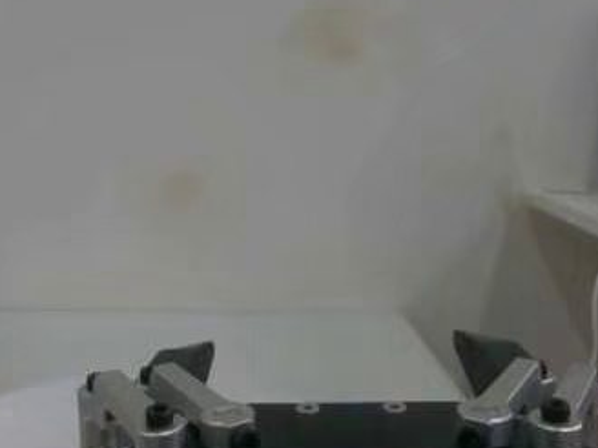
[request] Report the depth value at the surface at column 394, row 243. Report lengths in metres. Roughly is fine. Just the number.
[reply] 0.69
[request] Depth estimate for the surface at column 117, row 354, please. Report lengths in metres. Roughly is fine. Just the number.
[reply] 0.57
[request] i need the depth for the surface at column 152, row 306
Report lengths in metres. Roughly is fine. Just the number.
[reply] 0.67
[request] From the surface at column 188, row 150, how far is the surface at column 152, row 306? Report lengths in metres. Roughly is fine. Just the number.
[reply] 0.18
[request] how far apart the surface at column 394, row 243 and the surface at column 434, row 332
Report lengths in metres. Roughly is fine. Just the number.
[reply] 0.12
